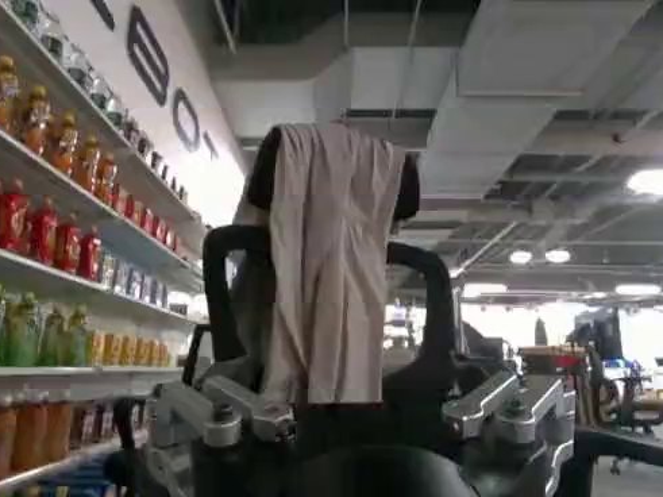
Query: In this image, is the spot at (309, 335) over 1200 mm away from the camera? True or false?
Result: False.
Query: What's the depth of the spot at (332, 354) in this frame?
Result: About 554 mm.
Query: Say whether the spot at (285, 353) is located less than 1000 mm from the camera that shot this. True or false?
Result: True.
Query: Estimate how far from the lens the spot at (280, 334) is.
Result: About 556 mm.
Query: If I'm looking through this camera, how far away is the spot at (307, 341)?
Result: About 568 mm.
Query: I want to know how far the spot at (332, 354) is from the spot at (309, 335).
Result: About 40 mm.
